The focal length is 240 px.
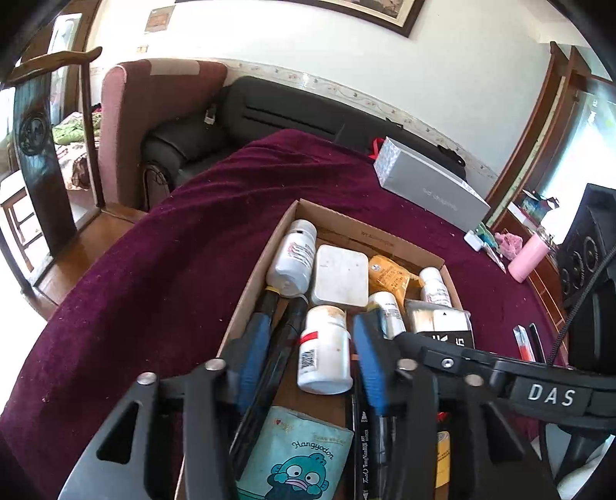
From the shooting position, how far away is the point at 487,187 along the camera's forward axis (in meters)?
1.51

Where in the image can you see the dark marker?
[270, 365]

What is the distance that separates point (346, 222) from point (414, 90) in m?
1.63

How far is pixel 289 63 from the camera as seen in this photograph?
47.15 inches

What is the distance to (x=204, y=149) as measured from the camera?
103.9 centimetres

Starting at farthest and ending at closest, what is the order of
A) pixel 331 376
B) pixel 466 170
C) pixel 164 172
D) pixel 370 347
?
pixel 466 170
pixel 164 172
pixel 331 376
pixel 370 347

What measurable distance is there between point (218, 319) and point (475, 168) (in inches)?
80.84

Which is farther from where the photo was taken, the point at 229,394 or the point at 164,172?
the point at 164,172

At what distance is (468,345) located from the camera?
14.4 centimetres

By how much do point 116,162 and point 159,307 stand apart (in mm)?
1129

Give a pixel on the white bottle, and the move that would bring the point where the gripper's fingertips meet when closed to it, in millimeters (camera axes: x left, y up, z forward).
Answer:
(325, 350), offset (-10, -17, -3)

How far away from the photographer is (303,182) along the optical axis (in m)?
0.35

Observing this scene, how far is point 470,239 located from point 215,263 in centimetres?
53.0

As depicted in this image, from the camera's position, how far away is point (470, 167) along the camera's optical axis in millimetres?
1449

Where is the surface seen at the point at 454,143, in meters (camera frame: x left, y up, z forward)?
(-1.090, 0.876, 1.372)

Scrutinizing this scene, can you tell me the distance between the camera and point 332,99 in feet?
4.38

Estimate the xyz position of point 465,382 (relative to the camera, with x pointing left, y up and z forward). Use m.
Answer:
(-0.056, -0.044, 0.062)

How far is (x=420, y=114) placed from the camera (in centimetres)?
130.0

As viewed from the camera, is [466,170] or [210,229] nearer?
[210,229]
